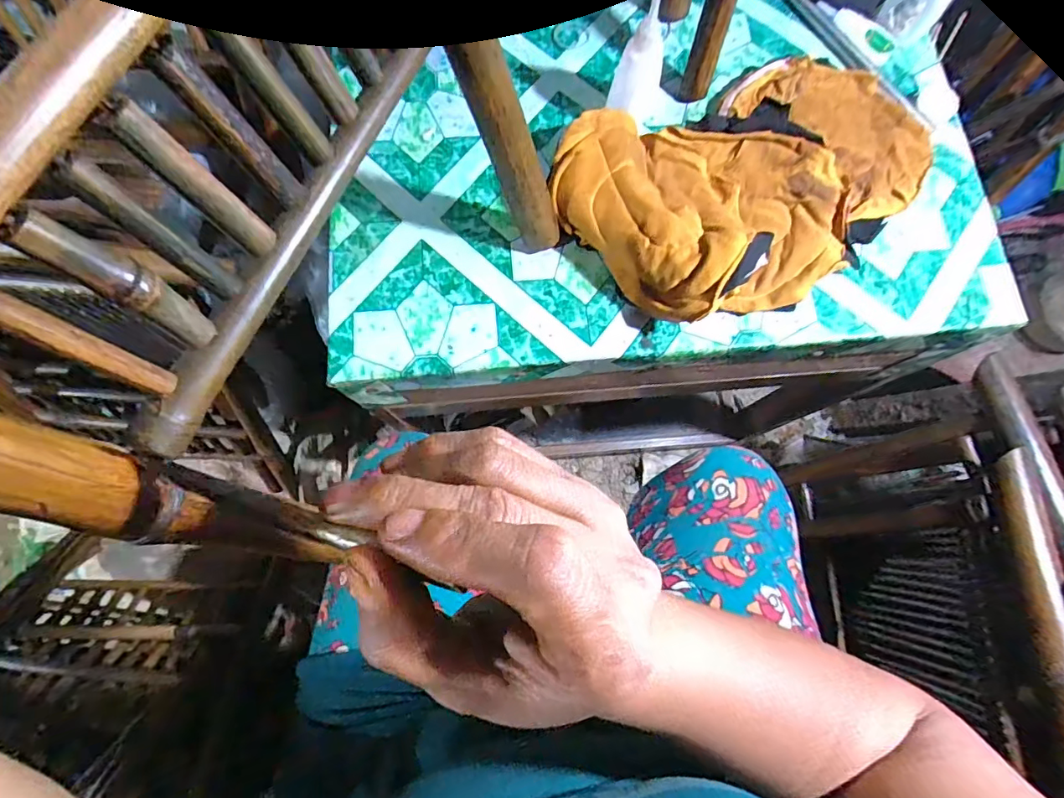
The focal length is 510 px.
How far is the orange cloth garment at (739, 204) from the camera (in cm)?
40.0
